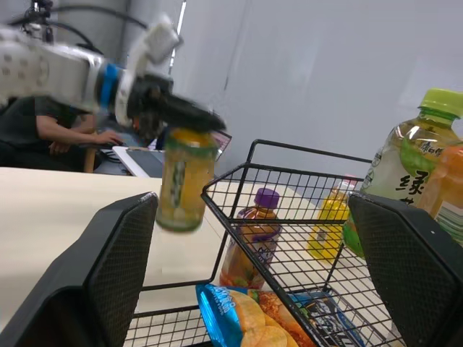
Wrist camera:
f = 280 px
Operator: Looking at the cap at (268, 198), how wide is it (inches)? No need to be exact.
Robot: The true width of the cap at (268, 198) is 1 in.
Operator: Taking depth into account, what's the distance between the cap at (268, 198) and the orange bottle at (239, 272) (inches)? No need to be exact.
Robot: The real-world distance between the cap at (268, 198) and the orange bottle at (239, 272) is approximately 4 in.
